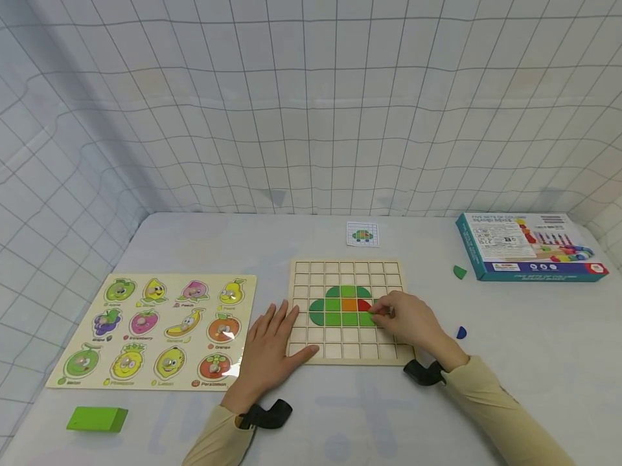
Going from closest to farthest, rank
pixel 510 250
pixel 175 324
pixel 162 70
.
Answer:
pixel 162 70, pixel 175 324, pixel 510 250

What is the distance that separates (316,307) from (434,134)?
39.4cm

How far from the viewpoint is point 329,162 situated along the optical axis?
595 mm

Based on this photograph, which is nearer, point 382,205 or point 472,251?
point 472,251

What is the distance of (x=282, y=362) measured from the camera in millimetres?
470

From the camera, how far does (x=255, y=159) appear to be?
0.594 meters

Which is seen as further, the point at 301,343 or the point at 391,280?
the point at 391,280

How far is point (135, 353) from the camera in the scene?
51.0 centimetres

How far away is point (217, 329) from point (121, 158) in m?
0.405

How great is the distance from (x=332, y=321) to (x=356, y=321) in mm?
42

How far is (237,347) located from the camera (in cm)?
51.4

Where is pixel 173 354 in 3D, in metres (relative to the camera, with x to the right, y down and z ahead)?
(-0.221, 0.219, 0.506)

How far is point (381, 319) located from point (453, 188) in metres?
0.343

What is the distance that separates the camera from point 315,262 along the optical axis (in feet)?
2.056

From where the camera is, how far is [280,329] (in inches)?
20.06

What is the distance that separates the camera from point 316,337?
524 mm

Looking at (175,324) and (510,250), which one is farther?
(510,250)

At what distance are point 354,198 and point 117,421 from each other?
0.573 meters

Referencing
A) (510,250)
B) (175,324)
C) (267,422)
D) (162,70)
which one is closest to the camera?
(267,422)

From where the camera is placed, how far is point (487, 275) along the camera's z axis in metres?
0.572

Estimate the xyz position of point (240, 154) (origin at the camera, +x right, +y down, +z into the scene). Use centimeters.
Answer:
(-13.2, -16.4, 58.6)

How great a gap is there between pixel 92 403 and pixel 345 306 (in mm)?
420

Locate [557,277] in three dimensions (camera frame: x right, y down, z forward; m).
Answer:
(0.458, 0.093, 0.566)
